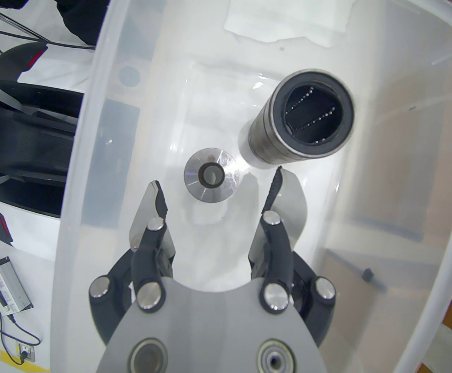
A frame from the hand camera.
the way the steel cylindrical bearing has to move sideways to be horizontally centred in the shot: left.
The steel cylindrical bearing seen at (302, 121) reaches the small conical metal bushing seen at (211, 174) after moving, by the camera's directions, 2.6 in to the left, 1.5 in down and 0.3 in back.
